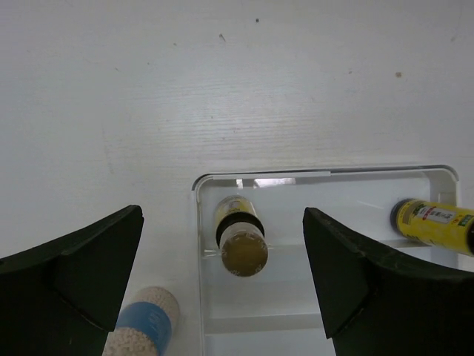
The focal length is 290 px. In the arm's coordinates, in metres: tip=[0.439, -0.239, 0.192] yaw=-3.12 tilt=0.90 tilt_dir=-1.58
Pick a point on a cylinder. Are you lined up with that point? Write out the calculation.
Cylinder: at (437, 224)
Going straight down, the gripper lands at: (221, 198)
Gap right in the picture ≈ 0.192 m
Gap up in the picture ≈ -0.019 m
Picture right, in the arm's axes = (cos(yaw), sin(yaw)) = (cos(-3.12), sin(-3.12)) = (-1.000, -0.022)
Picture up, in the arm's axes = (-sin(yaw), cos(yaw)) = (0.022, -1.000)
Move = gap right × picture right + gap up × picture up = 0.192 × (-1.000, -0.022) + (-0.019) × (0.022, -1.000) = (-0.192, 0.015) m
Goal = tip + move = (0.439, -0.239) + (-0.192, 0.015) = (0.247, -0.224) m
Length of the move = √((-0.192)² + 0.015²) = 0.193 m
Lined up (within 0.02 m)? 0.193 ≥ 0.02, so no
